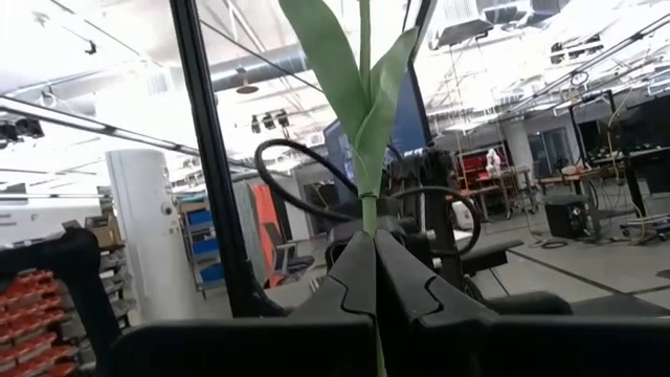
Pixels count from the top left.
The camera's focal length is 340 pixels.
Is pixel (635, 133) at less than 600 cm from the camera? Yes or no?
Yes.
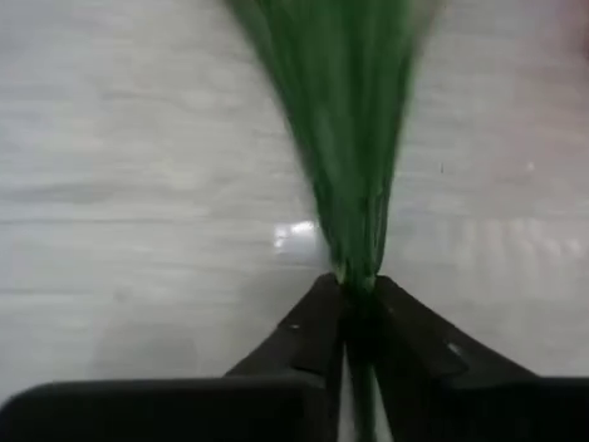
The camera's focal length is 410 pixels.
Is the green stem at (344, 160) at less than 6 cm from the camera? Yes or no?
No.
